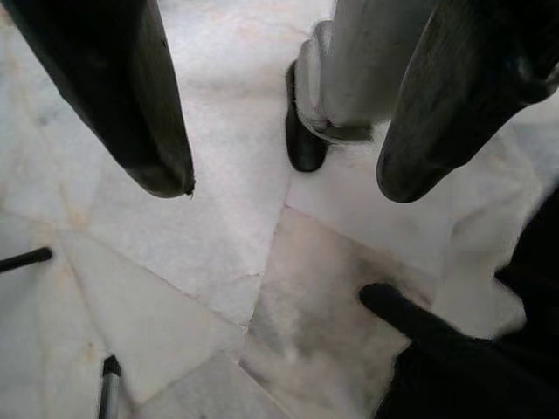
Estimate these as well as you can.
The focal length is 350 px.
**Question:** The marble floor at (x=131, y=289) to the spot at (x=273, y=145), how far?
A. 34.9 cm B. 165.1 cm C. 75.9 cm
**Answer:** A. 34.9 cm

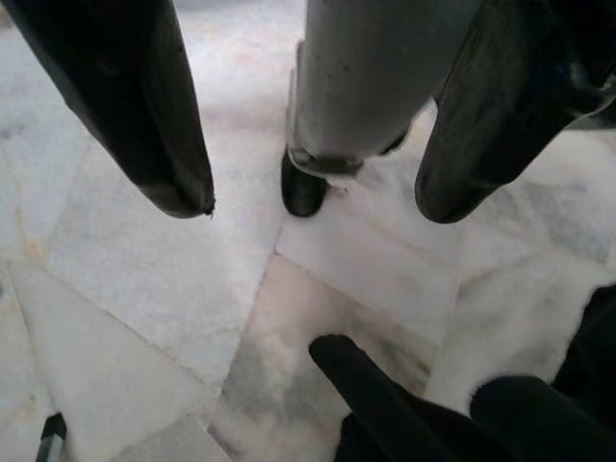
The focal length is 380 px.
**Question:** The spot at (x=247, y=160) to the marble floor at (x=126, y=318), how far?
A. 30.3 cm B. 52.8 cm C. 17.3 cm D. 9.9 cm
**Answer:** A. 30.3 cm

